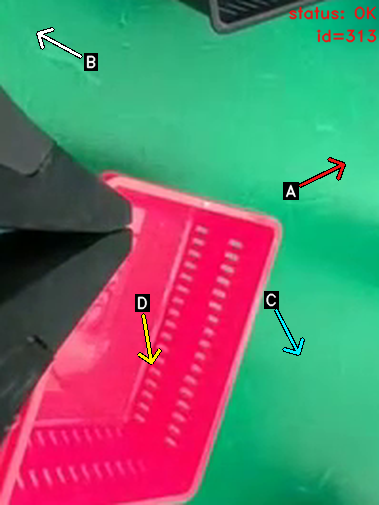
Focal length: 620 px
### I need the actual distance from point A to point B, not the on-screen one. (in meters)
Around 0.243 meters.

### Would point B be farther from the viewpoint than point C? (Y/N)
N.

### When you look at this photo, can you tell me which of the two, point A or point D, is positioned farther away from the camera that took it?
Point A.

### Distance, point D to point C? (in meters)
Around 0.145 meters.

